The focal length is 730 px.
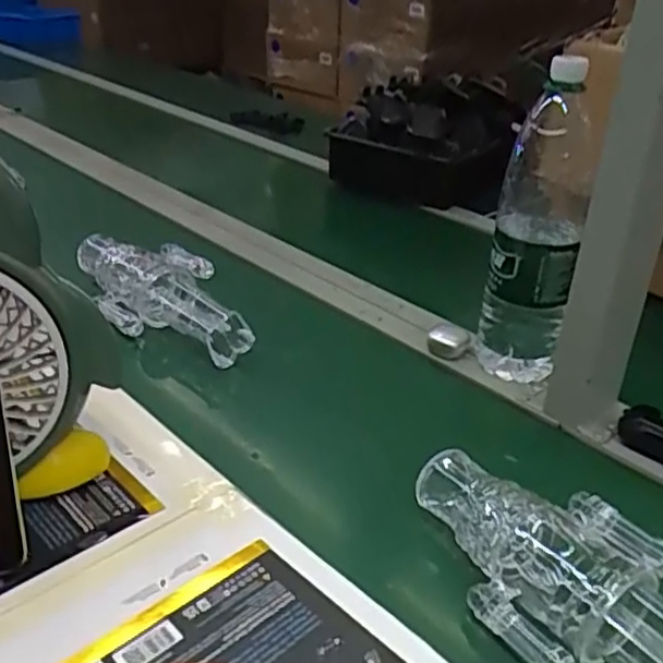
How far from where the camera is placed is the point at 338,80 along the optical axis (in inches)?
107.14

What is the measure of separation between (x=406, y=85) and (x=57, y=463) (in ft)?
2.977

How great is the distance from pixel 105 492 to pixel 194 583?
0.430ft

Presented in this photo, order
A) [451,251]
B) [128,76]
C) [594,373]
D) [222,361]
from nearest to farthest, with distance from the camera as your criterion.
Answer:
1. [594,373]
2. [222,361]
3. [451,251]
4. [128,76]

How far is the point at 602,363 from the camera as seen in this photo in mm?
688

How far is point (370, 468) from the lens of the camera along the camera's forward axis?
1.040 meters

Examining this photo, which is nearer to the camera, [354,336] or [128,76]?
[354,336]

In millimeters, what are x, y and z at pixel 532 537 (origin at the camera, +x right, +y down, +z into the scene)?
(146, 149, 532)

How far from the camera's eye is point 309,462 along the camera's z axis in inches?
41.71

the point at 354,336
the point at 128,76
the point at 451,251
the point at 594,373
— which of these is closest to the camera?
the point at 594,373

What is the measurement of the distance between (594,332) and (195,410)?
1.483 feet

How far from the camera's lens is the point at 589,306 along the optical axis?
0.654 m

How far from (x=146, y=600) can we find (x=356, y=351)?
20.44 inches

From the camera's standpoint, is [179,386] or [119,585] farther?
[179,386]

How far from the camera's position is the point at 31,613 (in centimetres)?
50.3

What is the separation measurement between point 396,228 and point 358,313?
0.415 m

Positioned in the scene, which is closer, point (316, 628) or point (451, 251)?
point (316, 628)

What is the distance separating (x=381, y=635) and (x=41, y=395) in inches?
12.43

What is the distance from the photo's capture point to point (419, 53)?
222.4 centimetres

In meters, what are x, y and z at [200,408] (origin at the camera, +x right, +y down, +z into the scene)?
(-0.154, 0.090, 0.857)

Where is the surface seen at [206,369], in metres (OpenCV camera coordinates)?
(-0.139, 0.042, 0.814)

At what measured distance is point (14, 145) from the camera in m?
1.703

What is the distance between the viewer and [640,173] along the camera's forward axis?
0.588 meters
